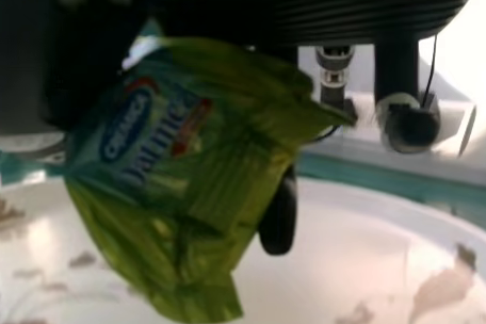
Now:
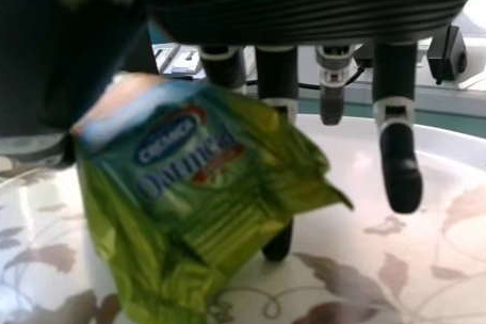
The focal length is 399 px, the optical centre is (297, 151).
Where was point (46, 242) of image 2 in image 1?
[24, 315]
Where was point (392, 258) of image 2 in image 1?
out of view
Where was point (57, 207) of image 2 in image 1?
[32, 272]
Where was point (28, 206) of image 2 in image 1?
[3, 268]
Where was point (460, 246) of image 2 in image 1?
out of view
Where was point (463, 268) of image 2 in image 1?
out of view
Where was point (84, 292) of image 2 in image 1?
out of view
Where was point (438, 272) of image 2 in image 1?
out of view
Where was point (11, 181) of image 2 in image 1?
out of view
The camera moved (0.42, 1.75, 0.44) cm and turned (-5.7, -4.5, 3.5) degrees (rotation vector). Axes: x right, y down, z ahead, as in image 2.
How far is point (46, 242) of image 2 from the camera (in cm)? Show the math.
In image 1: (24, 315)
Lens distortion: too large to triangulate
Depth by eye ≈ 11.0 cm
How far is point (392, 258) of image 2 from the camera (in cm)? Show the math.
In image 1: out of view, so can't triangulate
Depth by eye ≈ 10.8 cm
